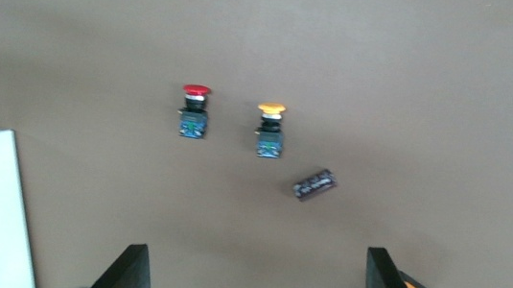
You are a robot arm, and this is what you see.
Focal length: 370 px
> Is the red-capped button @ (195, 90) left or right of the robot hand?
Left for the red-capped button @ (195, 90).
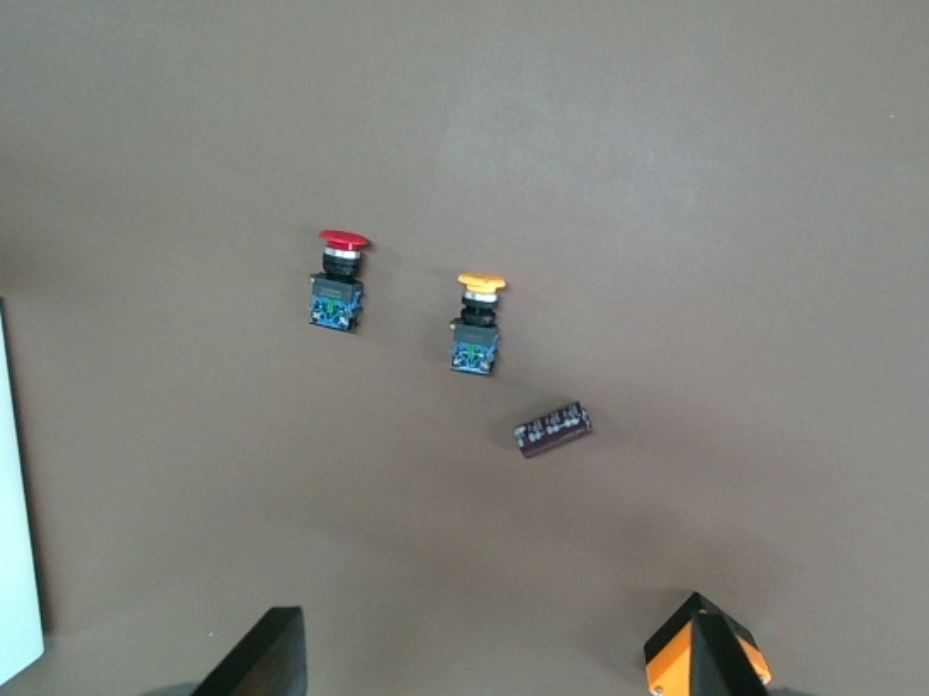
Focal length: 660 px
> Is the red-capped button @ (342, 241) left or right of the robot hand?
Left for the red-capped button @ (342, 241).
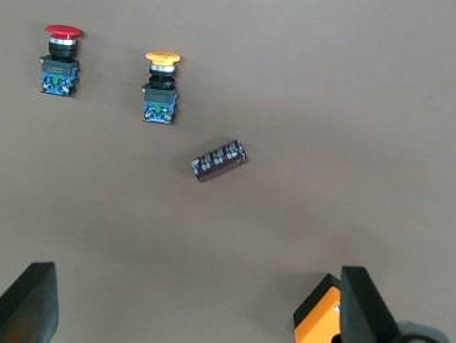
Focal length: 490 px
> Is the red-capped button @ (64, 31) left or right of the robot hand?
Left for the red-capped button @ (64, 31).
